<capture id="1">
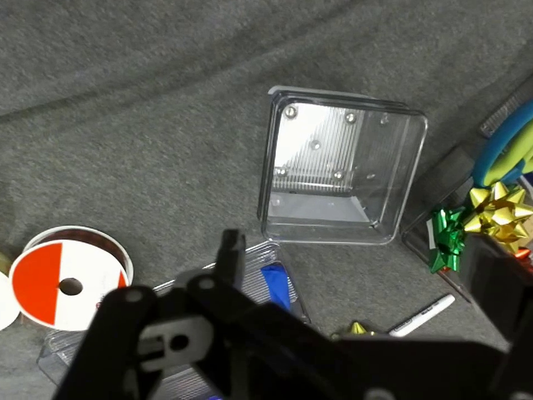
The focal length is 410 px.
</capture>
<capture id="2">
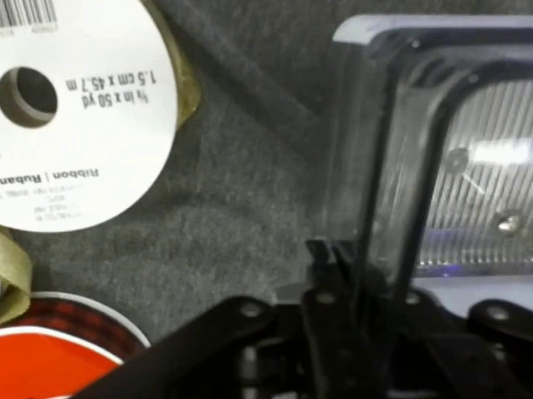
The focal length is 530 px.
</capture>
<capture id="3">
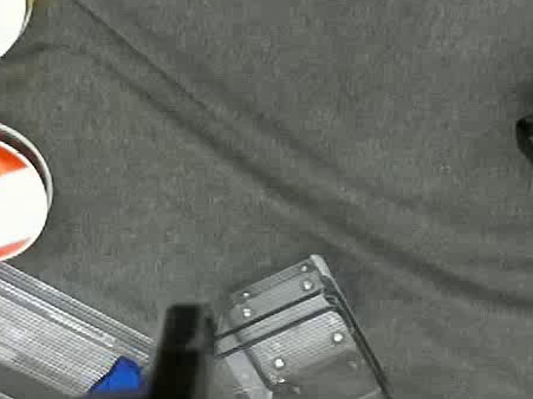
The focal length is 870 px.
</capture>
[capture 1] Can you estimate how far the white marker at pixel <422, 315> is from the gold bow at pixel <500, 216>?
18.4 cm
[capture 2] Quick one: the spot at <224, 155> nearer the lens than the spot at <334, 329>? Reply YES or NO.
NO
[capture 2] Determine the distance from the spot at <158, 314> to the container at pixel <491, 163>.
15.7 cm
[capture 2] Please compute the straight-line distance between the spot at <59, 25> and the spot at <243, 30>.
6.4 cm
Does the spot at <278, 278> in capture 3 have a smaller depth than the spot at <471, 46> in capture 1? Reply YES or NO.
NO
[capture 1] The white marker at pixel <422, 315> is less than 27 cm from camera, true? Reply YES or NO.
NO
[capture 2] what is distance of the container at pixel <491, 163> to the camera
20.8 cm
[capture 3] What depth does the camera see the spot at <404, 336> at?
70.6 cm
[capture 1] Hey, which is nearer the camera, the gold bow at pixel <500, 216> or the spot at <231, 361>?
The spot at <231, 361>
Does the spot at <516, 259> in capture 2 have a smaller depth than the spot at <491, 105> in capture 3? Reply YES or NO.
YES
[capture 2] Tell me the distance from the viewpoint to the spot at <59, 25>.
17.5 cm
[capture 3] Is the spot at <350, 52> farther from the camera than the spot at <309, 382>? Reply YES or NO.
NO
